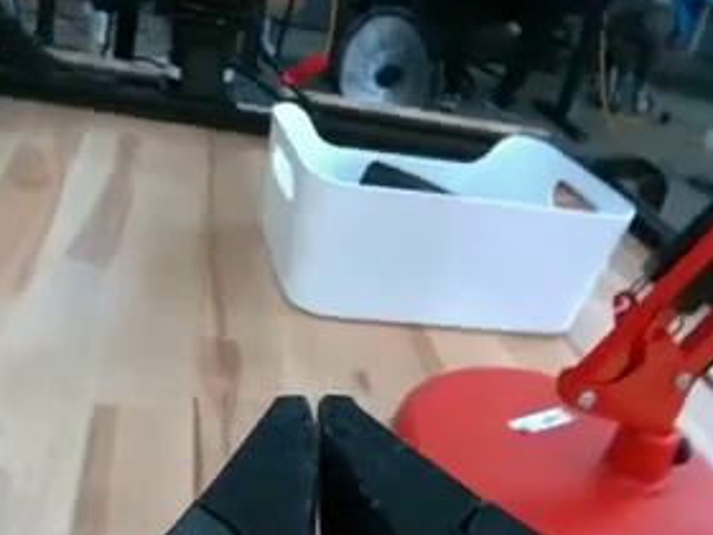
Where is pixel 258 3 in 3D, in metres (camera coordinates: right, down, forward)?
(-0.083, -0.219, 0.694)

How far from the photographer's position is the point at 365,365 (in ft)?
1.407

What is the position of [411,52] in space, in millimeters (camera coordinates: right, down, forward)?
(215, -896, 3564)

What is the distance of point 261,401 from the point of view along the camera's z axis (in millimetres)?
378

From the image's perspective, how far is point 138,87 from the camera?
0.711 meters

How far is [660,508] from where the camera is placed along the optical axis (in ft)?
1.097

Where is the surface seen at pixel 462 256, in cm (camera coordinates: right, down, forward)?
(5.5, -0.6, 45.9)

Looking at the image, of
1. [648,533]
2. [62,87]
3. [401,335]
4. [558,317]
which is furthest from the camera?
[62,87]

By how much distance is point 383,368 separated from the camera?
0.431 m

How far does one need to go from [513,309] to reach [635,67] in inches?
186.43

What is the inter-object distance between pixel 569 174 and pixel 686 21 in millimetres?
4720

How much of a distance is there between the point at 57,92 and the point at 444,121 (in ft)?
1.318

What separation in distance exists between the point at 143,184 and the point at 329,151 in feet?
0.438

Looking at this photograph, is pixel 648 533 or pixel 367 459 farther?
pixel 648 533

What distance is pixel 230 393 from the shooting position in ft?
1.233

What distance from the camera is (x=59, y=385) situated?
35.0cm

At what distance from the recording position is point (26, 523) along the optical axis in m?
0.276

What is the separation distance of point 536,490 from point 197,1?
50.4cm

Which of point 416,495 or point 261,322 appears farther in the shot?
point 261,322

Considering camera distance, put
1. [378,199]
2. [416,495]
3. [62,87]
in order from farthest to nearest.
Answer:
[62,87] → [378,199] → [416,495]

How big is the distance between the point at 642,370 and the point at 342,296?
7.06 inches

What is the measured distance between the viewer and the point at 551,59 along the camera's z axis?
185.16 inches

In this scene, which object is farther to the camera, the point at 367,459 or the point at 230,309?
the point at 230,309
